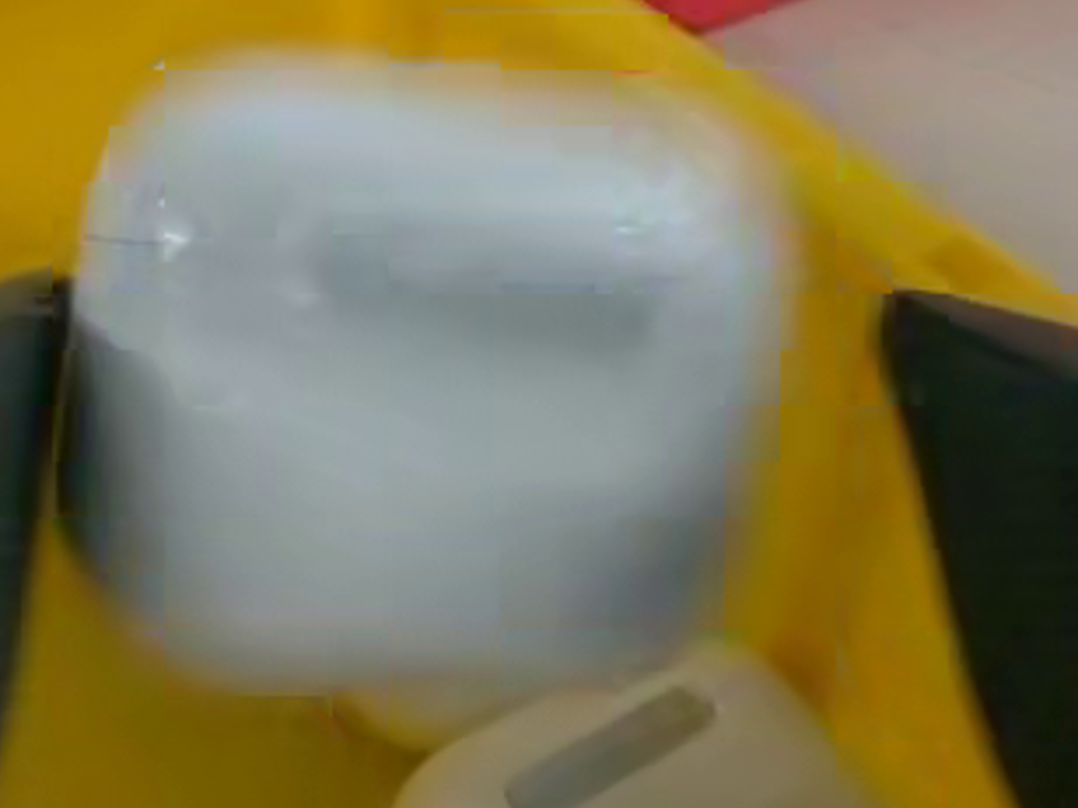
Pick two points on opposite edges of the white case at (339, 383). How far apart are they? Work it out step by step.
Real size ~ 4.6 cm
Endpoints: (70, 363), (758, 415)
Size in the image = sqrt((758 - 70)**2 + (415 - 363)**2) = 690 px
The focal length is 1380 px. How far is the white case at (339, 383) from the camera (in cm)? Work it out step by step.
Depth = focal length * real size / size in the image = 1380 * 4.6 / 690 = 9.2 cm
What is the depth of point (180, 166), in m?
0.090
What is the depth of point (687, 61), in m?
0.155
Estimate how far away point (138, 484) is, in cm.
9.1
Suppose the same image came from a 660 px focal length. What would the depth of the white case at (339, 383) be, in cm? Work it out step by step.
Depth = focal length * real size / size in the image = 660 * 4.6 / 690 = 4.4 cm
